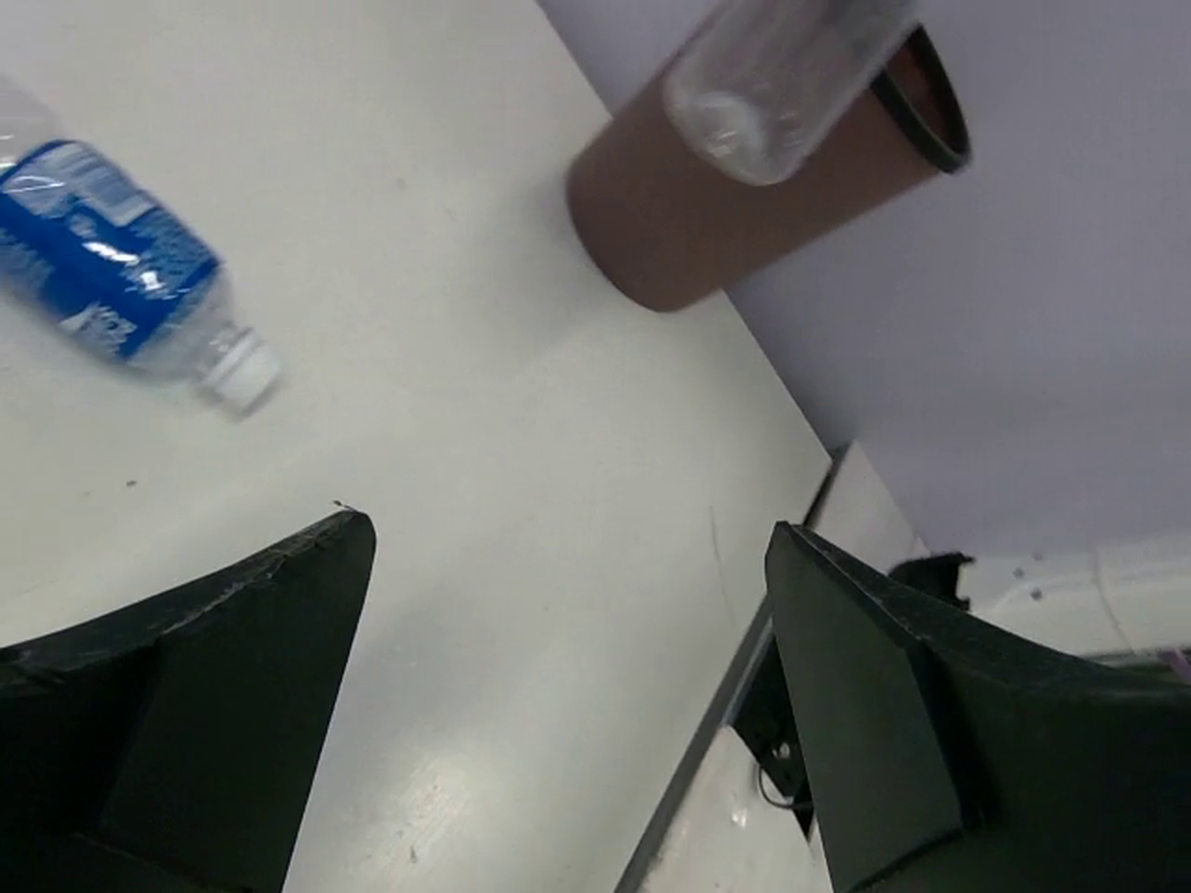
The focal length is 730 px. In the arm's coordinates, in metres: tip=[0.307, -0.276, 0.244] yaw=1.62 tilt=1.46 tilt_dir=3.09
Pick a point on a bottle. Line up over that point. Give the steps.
Bottle: at (93, 250)
Going straight down, the gripper lands at: (213, 706)
Offset right in the image ~ -0.101 m
Offset up in the image ~ 0.139 m
Image right, in the arm's axes = (cos(yaw), sin(yaw)) = (cos(1.62), sin(1.62)) = (-0.049, 0.999)
Image up, in the arm's axes = (-sin(yaw), cos(yaw)) = (-0.999, -0.049)
Move = offset right * image right + offset up * image up = -0.101 * (-0.049, 0.999) + 0.139 * (-0.999, -0.049) = (-0.134, -0.108) m
Target = tip + move = (0.307, -0.276) + (-0.134, -0.108) = (0.173, -0.384) m
Length of the move = sqrt((-0.134)**2 + (-0.108)**2) = 0.172 m
Lined up already (within 0.02 m)? 0.172 >= 0.02, so no
